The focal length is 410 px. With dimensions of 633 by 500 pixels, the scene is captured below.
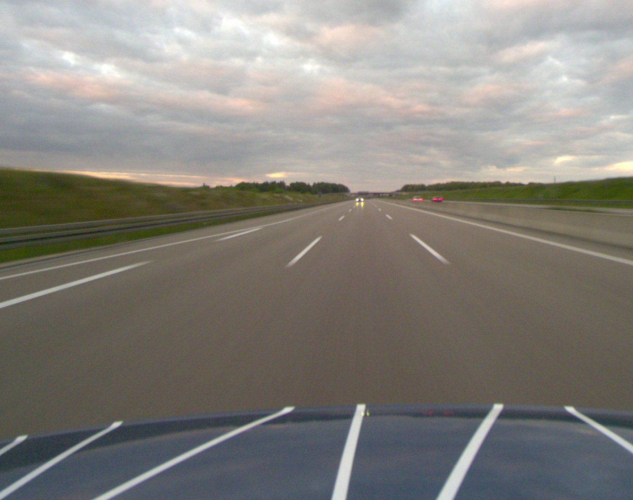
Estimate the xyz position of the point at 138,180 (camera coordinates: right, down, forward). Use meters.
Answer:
(-13.15, -5.41, 31.97)

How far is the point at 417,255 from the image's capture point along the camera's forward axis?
1109cm

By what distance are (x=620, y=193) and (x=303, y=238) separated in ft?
147

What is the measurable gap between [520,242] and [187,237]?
14371 mm

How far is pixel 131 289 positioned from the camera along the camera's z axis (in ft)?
28.1

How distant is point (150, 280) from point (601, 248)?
1146 cm

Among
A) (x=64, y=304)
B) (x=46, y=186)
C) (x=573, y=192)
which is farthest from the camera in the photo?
(x=573, y=192)

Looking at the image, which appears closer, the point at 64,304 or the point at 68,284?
the point at 64,304

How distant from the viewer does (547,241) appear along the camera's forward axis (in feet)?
41.7

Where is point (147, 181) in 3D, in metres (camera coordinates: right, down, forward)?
(-12.54, -5.30, 32.01)

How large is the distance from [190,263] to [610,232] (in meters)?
11.4

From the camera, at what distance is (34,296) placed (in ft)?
27.3

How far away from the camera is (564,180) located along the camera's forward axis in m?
61.6

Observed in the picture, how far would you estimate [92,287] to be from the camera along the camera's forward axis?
29.3 ft

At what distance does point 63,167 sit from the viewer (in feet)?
79.1

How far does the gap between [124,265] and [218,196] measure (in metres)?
31.3

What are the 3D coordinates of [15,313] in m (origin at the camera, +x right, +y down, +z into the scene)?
(-4.62, 0.94, 7.11)

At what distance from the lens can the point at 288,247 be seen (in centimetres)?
1382

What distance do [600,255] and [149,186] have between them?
95.3 ft

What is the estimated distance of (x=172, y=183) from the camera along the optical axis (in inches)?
1400

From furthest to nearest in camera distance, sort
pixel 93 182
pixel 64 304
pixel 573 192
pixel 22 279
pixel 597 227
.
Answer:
1. pixel 573 192
2. pixel 93 182
3. pixel 597 227
4. pixel 22 279
5. pixel 64 304

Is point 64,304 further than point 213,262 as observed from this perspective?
No

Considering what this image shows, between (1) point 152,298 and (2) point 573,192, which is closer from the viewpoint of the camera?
(1) point 152,298
